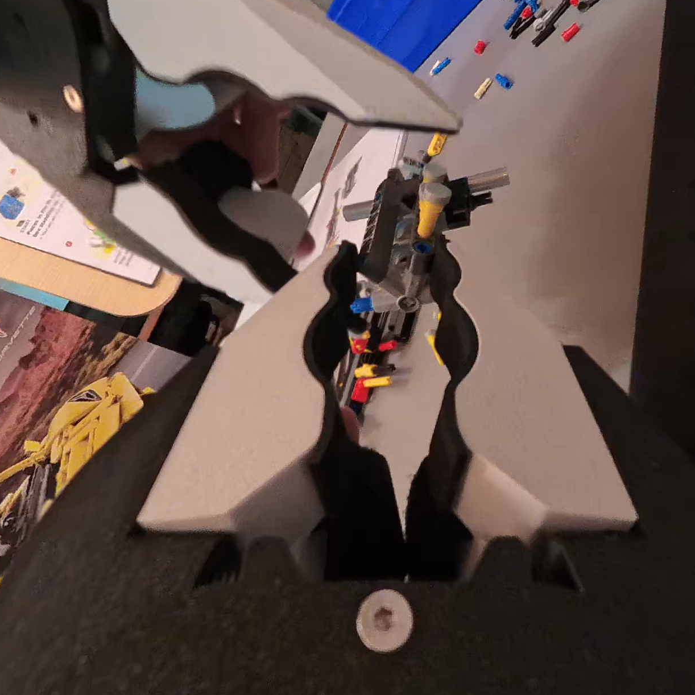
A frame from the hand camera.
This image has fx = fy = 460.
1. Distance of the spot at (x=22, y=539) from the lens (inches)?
~17 inches
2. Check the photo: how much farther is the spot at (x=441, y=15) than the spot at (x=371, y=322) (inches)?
~4 inches
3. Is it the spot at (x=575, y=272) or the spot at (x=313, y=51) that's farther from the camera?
The spot at (x=575, y=272)
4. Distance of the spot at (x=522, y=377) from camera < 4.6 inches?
Yes
